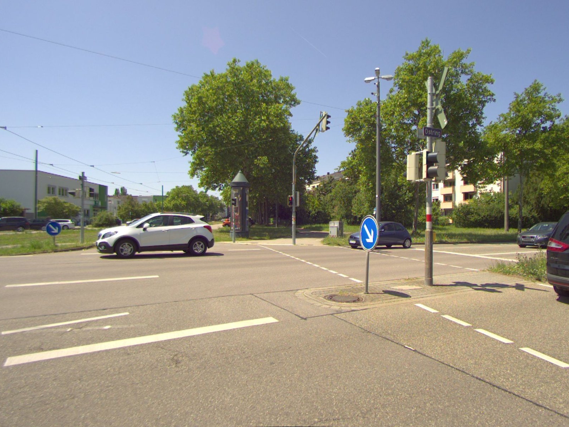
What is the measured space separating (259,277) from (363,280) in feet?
7.75

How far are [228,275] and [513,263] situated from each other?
7.30 metres

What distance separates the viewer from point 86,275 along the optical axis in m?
8.20

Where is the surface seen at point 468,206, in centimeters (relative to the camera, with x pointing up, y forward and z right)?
(101, 4973, 2656)

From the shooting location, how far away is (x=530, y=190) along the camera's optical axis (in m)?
50.7

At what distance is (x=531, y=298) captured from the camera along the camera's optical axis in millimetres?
5901

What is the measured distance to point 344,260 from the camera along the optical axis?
10909 mm

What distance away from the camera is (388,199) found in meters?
44.9

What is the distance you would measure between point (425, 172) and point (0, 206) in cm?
5715

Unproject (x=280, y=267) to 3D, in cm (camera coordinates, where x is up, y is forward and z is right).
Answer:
(-140, 948, -10)

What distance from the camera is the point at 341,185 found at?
5511 cm

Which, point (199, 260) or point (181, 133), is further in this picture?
point (181, 133)

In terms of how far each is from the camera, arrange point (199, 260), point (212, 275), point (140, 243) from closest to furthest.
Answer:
point (212, 275)
point (199, 260)
point (140, 243)

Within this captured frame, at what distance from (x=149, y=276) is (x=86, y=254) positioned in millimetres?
5874

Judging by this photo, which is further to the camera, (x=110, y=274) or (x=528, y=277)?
(x=110, y=274)

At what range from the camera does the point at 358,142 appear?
87.3ft

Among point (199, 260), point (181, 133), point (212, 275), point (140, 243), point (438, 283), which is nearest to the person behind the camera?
point (438, 283)

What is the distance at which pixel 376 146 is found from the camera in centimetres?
2664

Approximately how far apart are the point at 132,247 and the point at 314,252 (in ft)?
21.8

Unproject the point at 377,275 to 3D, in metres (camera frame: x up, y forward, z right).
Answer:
(-1.38, 7.98, 2.13)

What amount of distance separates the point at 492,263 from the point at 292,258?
5.79 metres

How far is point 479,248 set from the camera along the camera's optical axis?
15.1 metres

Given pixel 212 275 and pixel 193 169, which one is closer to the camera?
pixel 212 275
